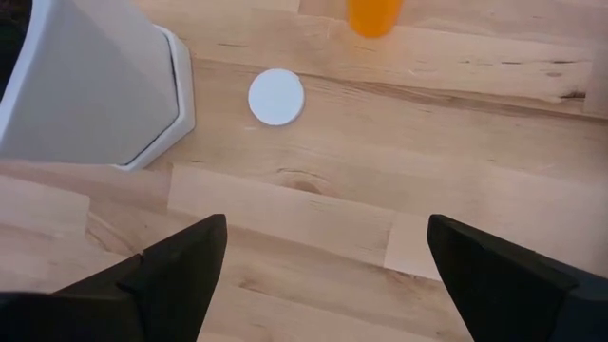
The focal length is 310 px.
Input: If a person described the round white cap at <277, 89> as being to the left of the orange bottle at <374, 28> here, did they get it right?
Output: Yes
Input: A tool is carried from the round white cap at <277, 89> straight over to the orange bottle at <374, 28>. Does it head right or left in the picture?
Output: Right
